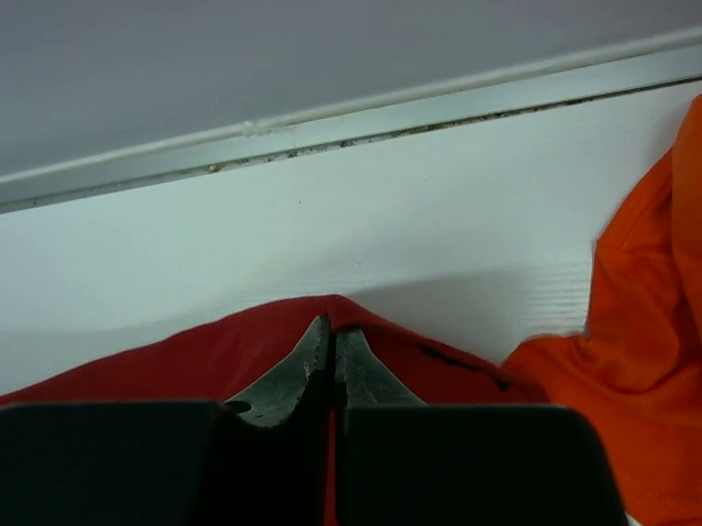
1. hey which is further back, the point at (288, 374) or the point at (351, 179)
The point at (351, 179).
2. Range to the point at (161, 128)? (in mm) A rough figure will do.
Around 371 millimeters.
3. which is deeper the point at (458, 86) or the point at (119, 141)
The point at (119, 141).
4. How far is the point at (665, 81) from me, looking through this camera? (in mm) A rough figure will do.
Around 265 millimeters.
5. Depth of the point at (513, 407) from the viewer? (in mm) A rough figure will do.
Around 34 millimeters.
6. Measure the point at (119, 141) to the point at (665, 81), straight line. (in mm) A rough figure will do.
Around 425 millimeters.
